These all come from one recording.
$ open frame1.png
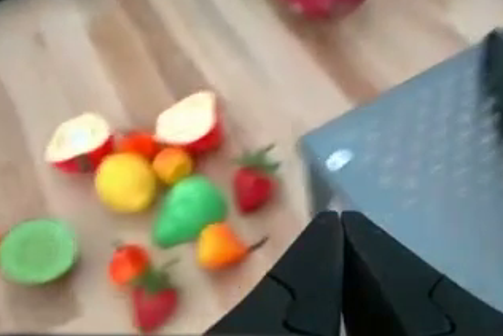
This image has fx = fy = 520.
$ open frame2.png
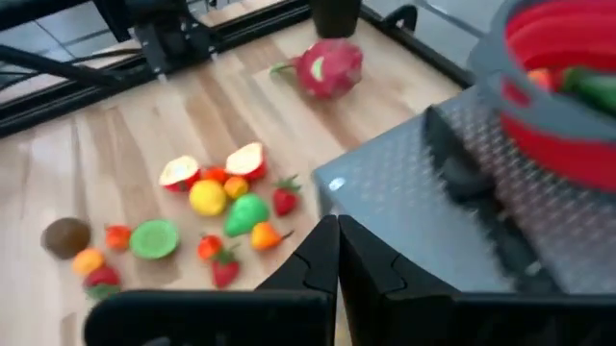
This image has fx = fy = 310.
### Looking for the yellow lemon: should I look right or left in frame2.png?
left

